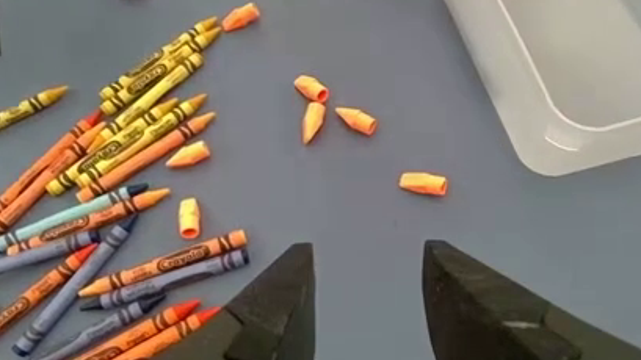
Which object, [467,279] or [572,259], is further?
[572,259]

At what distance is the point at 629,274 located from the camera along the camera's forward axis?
257 millimetres

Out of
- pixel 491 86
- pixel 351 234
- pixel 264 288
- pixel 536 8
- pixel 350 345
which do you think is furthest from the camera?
pixel 536 8

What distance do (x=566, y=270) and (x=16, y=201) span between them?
303 millimetres

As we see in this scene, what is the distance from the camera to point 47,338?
260 millimetres

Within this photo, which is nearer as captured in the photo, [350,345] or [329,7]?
[350,345]

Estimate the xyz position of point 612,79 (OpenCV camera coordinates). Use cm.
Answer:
(17.4, -6.0, 30.5)

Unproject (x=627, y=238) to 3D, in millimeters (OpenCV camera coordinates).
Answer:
(160, 31, 265)

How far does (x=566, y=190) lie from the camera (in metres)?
0.279

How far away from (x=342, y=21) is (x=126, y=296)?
0.215 metres

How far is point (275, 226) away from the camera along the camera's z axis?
0.280 m

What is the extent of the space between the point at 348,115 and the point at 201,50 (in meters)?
0.111

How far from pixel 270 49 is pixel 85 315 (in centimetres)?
19.2

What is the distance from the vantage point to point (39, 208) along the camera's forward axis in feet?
0.960

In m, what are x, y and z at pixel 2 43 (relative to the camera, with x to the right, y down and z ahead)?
(-0.218, -0.094, 0.348)

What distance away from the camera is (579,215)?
0.272m

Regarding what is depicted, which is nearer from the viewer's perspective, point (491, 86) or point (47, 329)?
point (47, 329)

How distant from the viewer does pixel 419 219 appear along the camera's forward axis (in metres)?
0.276

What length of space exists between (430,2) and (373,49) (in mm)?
54

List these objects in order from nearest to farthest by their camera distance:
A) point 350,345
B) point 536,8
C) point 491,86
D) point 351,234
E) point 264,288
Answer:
1. point 264,288
2. point 350,345
3. point 351,234
4. point 491,86
5. point 536,8

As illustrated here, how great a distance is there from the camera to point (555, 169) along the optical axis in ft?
0.892

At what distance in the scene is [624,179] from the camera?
0.279 metres

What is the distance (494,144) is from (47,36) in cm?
30.2
